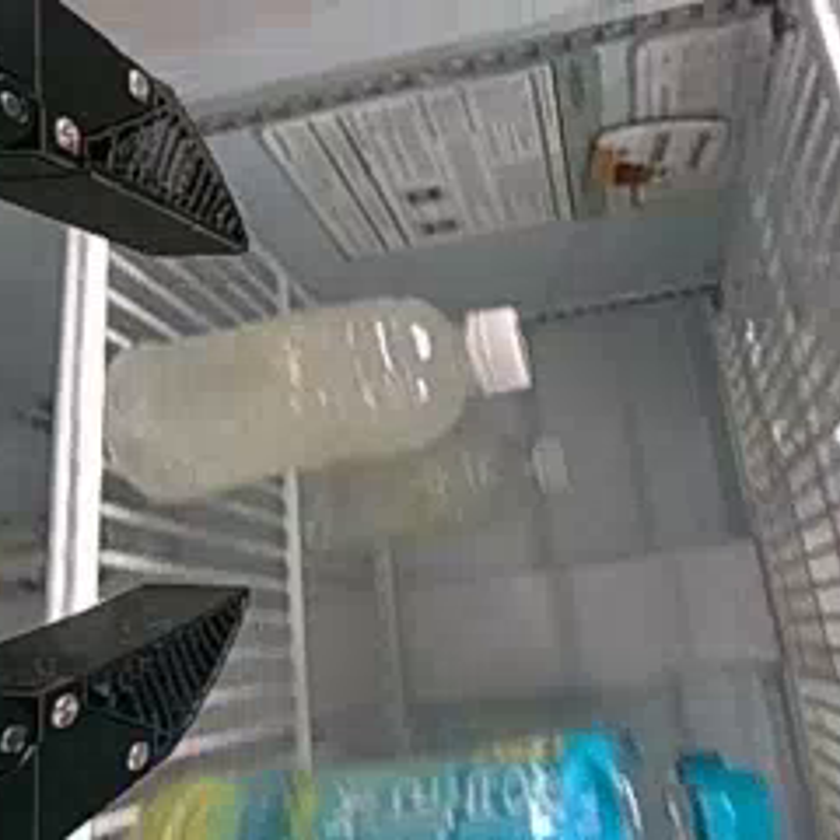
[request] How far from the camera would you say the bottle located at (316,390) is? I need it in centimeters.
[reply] 26.9 centimeters, roughly.
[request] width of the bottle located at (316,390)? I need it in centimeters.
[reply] 5.6 centimeters wide.
